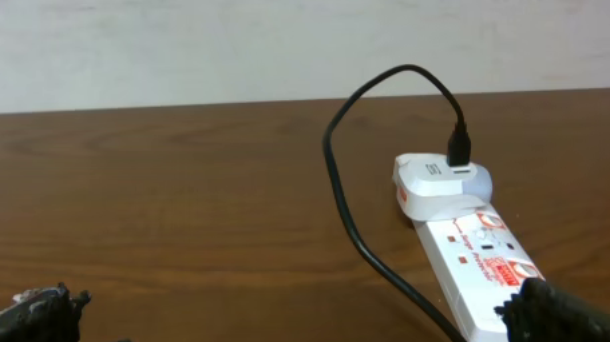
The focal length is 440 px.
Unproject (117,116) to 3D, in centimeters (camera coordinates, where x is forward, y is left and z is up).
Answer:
(57.2, 25.4, 7.3)

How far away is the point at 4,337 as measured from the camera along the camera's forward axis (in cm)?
7.2

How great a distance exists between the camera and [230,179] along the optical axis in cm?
43.9

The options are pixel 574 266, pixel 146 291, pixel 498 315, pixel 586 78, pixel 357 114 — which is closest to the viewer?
pixel 498 315

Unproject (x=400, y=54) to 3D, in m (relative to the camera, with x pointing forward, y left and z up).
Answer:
(0.592, -0.128, 0.158)

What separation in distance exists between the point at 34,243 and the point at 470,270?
35.0 cm

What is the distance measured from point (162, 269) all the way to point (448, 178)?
0.767ft

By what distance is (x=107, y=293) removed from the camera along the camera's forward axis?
0.313 metres

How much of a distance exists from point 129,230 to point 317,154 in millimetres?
209

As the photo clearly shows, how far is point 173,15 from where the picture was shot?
539 millimetres

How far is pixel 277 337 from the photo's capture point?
0.921ft

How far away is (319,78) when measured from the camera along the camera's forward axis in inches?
23.62

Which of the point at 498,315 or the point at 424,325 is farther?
the point at 424,325

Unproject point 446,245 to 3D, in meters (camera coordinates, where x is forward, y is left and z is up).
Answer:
(0.322, -0.102, -0.054)

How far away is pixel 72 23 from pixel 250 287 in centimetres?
43.2

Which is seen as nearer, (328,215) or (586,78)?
(328,215)

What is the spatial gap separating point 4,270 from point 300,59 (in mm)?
412

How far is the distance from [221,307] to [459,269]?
166 mm

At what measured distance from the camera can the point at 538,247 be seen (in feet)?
1.157

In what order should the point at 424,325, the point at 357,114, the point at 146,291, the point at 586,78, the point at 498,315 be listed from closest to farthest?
the point at 498,315 < the point at 424,325 < the point at 146,291 < the point at 357,114 < the point at 586,78

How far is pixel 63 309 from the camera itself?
0.087m

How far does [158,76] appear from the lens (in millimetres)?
577

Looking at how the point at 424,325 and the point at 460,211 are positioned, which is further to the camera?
the point at 460,211
